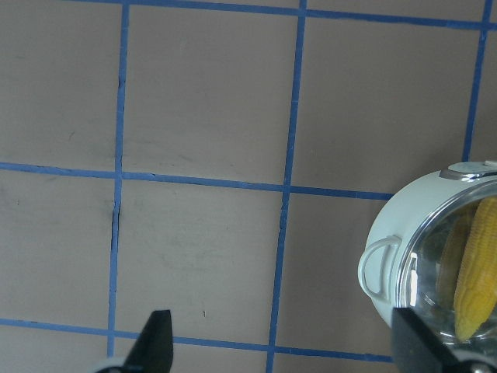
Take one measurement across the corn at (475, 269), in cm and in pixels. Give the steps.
True size ≈ 14.2 cm
Edge pixels: (475, 214), (475, 331)
Size in pixels = 331 - 214 = 117 px
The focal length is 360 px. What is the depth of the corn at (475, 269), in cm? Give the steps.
Distance from the camera = focal length * true size / size in pixels = 360 * 14.2 / 117 = 43.7 cm
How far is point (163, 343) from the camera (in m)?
0.13
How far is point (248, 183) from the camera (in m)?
0.51
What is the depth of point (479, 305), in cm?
42.2
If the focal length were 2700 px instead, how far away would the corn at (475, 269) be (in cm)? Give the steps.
Distance from the camera = focal length * true size / size in pixels = 2700 * 14.2 / 117 = 327.7 cm
